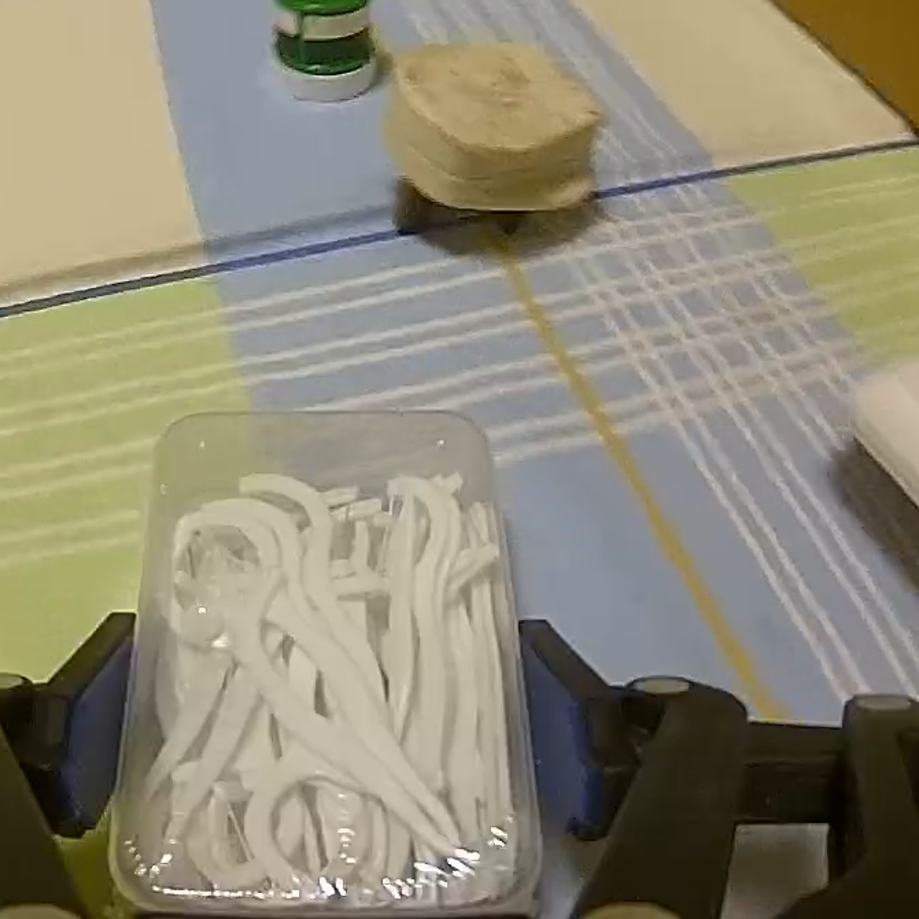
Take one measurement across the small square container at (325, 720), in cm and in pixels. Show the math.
Physical size: about 5.3 cm
Opposite edges: (133, 663), (519, 663)
Apparent size = 519 - 133 = 386 px
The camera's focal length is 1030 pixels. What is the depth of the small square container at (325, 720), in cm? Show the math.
Distance from the camera = focal length * physical size / apparent size = 1030 * 5.3 / 386 = 14.1 cm
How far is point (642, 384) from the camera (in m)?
0.223
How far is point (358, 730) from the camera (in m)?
0.129
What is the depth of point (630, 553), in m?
0.193
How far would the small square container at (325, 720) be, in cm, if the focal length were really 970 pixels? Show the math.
Distance from the camera = focal length * physical size / apparent size = 970 * 5.3 / 386 = 13.3 cm
